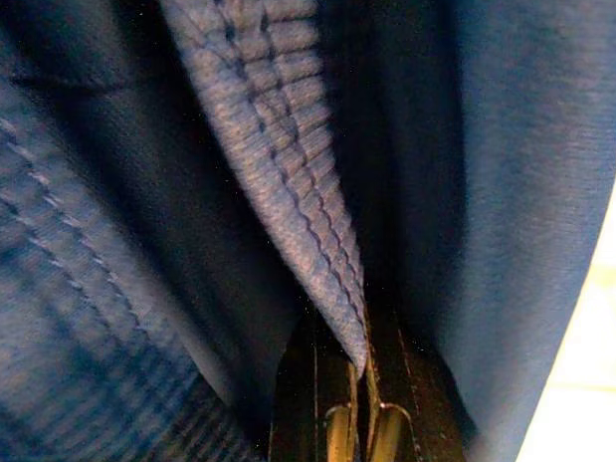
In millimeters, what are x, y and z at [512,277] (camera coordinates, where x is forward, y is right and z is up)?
(72, 37, -8)

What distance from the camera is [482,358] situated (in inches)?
2.97

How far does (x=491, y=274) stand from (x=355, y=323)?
27 mm

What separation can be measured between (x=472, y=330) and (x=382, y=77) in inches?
1.92

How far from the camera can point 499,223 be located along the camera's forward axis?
0.068 metres

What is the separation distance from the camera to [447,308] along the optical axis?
7.3cm

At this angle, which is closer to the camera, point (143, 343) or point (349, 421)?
point (349, 421)

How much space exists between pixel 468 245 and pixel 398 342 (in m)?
0.022

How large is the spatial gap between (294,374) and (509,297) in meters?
0.042

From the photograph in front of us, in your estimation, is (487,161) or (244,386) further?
(244,386)

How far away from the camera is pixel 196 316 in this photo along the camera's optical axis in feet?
0.272

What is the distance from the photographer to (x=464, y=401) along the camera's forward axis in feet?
0.264

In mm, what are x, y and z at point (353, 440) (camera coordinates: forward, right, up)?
(66, 8, -35)

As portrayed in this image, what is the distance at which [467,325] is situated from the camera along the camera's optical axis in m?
0.074

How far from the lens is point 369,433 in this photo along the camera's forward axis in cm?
6.6

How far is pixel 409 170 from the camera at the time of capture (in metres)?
0.069

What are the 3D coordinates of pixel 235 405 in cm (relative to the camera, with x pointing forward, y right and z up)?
(9.8, -1.8, -4.3)

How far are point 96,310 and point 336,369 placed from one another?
0.154ft

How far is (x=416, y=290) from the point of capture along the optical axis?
7.5 centimetres

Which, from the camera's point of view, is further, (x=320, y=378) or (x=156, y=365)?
(x=156, y=365)

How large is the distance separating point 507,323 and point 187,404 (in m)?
0.076
